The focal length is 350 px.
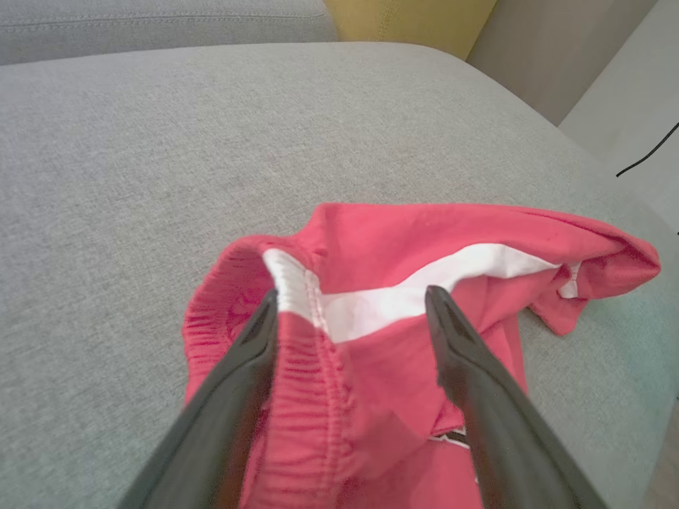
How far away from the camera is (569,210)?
311 millimetres

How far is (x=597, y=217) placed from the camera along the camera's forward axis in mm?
323

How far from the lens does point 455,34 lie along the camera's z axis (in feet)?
2.208

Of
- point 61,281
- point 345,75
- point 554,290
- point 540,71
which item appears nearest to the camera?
point 61,281

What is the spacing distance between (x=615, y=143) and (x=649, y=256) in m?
0.841

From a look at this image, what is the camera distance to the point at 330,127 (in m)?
0.265

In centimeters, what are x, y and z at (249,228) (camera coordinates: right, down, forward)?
(-4.7, -1.3, 18.6)

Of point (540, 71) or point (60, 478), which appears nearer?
point (60, 478)

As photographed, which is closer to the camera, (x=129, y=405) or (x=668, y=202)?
(x=129, y=405)

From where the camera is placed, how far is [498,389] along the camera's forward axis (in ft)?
0.222

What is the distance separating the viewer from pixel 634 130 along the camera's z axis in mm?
772

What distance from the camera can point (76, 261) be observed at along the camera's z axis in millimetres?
150

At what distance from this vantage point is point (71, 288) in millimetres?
142

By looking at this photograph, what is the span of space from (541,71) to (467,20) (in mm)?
179

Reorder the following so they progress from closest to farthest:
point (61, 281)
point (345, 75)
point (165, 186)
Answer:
point (61, 281) < point (165, 186) < point (345, 75)

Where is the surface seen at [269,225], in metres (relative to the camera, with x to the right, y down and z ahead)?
(-0.038, -0.015, 0.191)

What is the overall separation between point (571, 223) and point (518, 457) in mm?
176

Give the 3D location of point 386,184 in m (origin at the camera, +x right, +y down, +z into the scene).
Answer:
(0.033, -0.049, 0.242)

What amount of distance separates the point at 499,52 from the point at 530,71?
76 millimetres

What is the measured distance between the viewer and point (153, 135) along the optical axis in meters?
0.209

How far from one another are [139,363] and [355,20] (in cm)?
64.2

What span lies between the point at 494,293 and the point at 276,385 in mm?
123

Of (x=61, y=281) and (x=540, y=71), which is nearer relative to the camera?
(x=61, y=281)
